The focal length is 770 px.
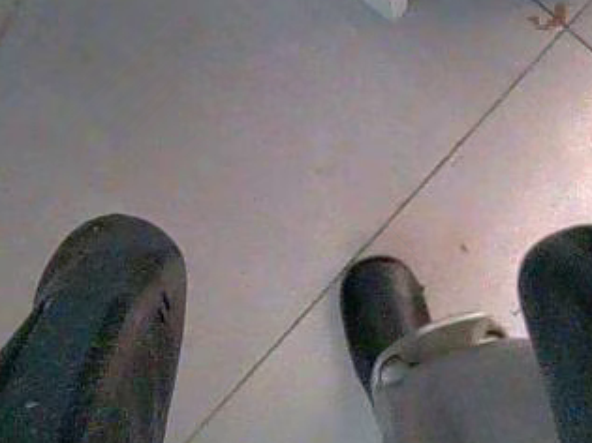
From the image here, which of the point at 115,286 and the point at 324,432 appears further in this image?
the point at 324,432

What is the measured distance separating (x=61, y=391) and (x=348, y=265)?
1.910 ft

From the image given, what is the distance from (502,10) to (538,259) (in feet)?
1.85

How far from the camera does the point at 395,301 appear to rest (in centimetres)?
59.2

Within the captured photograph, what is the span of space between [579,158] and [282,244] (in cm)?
25.3

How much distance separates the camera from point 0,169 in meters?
0.69

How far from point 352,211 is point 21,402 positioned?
58.2 centimetres

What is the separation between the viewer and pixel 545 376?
10.2cm

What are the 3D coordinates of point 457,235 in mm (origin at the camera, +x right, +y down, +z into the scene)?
(133, 12, 631)

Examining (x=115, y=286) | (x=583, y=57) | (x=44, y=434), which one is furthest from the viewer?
(x=583, y=57)

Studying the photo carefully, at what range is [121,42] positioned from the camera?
669mm

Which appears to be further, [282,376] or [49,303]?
[282,376]

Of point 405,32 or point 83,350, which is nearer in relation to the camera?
point 83,350

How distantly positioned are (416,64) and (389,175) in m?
0.09

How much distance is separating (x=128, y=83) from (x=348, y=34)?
0.20 metres

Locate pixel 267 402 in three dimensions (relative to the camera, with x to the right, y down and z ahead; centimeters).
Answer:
(-2.4, 15.6, 65.8)

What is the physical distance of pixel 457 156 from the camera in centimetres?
62.9

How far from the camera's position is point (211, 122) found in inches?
25.83

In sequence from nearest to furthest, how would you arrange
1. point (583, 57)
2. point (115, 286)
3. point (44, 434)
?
point (44, 434) < point (115, 286) < point (583, 57)

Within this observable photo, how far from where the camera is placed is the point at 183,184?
2.170ft

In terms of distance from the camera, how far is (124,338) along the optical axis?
0.07 metres

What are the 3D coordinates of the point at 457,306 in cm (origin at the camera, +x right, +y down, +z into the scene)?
(13.4, 7.1, 63.2)

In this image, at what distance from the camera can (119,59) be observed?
670 millimetres
